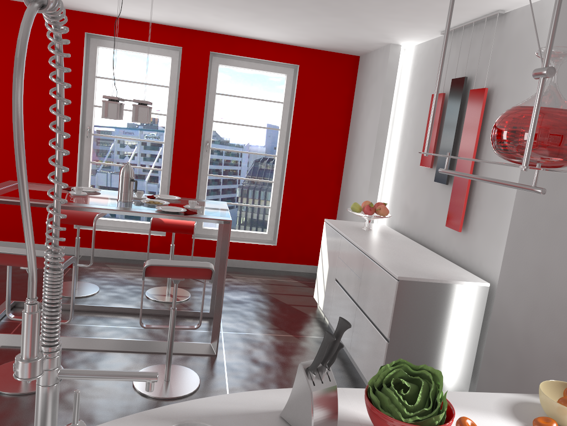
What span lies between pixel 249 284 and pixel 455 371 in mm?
2605

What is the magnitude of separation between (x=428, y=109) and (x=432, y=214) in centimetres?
94

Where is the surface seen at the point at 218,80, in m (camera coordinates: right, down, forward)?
(-0.74, -1.49, 5.55)

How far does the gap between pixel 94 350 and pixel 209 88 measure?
3232mm

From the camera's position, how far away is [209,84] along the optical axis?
218 inches

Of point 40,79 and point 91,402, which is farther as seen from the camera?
point 40,79

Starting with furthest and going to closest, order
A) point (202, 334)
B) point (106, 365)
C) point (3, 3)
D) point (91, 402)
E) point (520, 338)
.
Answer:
point (3, 3) → point (202, 334) → point (106, 365) → point (91, 402) → point (520, 338)

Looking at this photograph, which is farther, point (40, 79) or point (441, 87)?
point (40, 79)

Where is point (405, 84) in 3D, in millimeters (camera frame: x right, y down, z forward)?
(1192, -1257, 4815)

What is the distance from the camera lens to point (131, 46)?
5.33 m

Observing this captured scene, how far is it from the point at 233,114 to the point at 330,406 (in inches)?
186

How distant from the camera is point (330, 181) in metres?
5.84

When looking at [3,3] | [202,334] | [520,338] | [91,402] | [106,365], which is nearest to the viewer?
[520,338]

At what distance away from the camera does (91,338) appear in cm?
346

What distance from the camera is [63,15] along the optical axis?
76cm

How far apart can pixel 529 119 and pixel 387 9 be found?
2.80 m

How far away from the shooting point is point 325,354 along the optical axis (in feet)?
4.07

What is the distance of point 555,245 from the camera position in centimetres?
234

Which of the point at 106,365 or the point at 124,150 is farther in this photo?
the point at 124,150

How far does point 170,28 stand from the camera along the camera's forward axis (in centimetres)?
526

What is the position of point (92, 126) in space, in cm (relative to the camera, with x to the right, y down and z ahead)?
(-210, -96, 541)

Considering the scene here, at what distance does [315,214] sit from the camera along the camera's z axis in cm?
589

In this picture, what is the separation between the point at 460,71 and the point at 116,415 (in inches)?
132
